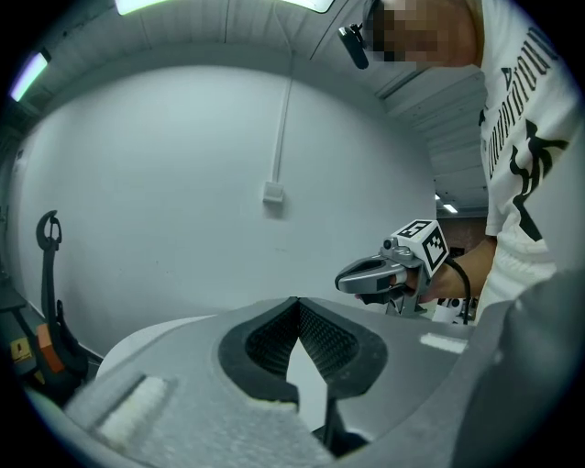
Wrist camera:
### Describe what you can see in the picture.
A person in a white shirt with black print holds a grey gripper-like device with a patterned marker block, in front of a pale wall, with your own dark gripper jaws in the foreground.

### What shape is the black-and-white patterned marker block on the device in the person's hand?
It is shaped like a cube.

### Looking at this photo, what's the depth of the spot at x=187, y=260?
~536 mm

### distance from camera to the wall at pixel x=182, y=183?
~515 mm

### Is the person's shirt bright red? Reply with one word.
No

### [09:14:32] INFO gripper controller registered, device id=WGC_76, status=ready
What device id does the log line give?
WGC_76

